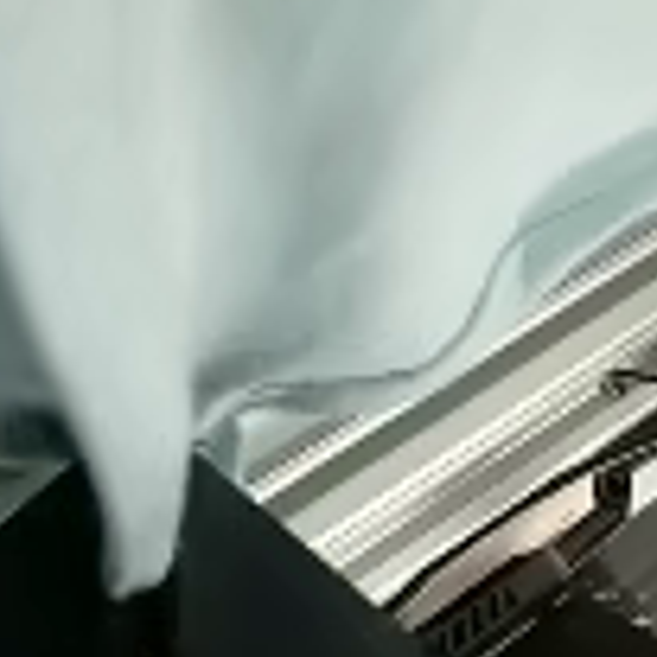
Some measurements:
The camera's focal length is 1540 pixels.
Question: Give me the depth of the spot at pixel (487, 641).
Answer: approximately 0.532 m

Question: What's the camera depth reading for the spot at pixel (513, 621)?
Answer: approximately 0.542 m

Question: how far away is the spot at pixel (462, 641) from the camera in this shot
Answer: approximately 0.526 m

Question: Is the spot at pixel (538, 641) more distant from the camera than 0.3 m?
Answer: yes

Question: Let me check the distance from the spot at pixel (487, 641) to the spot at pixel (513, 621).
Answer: approximately 0.014 m

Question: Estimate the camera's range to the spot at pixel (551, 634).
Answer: approximately 0.545 m

